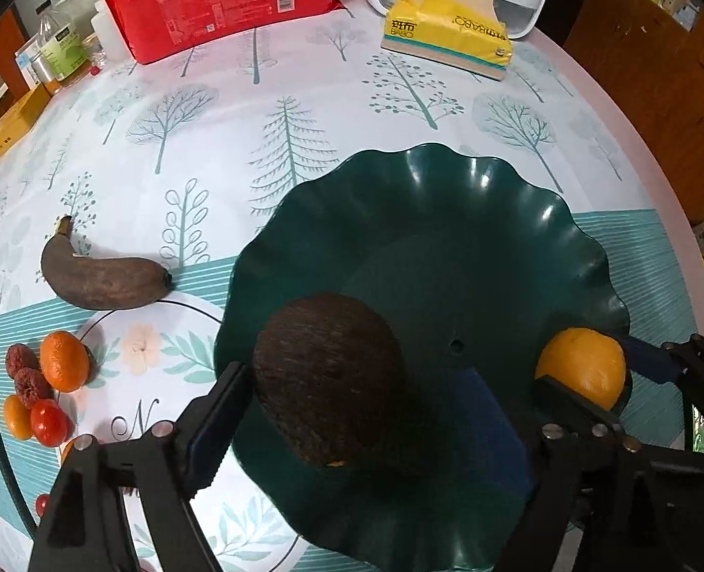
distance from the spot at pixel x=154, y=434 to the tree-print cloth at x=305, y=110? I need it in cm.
23.6 centimetres
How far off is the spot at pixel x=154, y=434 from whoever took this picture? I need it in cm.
6.7 centimetres
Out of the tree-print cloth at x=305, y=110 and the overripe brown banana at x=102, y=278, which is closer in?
The overripe brown banana
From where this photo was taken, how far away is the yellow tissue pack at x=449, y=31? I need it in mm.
215 millimetres
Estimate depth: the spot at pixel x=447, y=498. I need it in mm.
125 millimetres
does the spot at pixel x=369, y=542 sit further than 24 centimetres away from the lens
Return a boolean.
False
